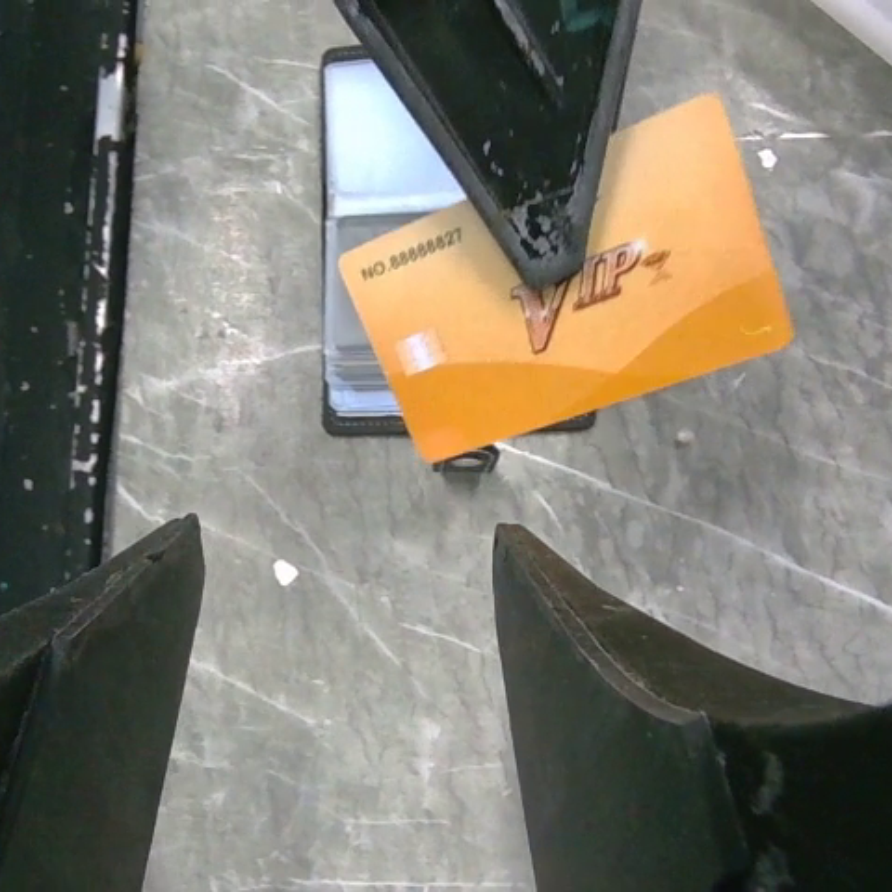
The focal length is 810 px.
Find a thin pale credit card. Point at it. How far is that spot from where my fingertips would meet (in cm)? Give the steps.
Where the fingertips would meet: at (341, 543), depth ≈ 14.9 cm
Thin pale credit card: at (508, 357), depth ≈ 17.9 cm
Forward = object depth - fingertip depth = 17.9 - 14.9 = 3.0 cm
Right of the fingertips ≈ 3.6 cm
Down from the fingertips ≈ -3.7 cm
Total distance = sqrt(forward^2 + right^2 + down^2) = sqrt(3.0^2 + 3.6^2 + (-3.7)^2) = 6.0 cm
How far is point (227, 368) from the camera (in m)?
0.327
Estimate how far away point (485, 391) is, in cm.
18.3
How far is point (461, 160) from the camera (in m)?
0.159
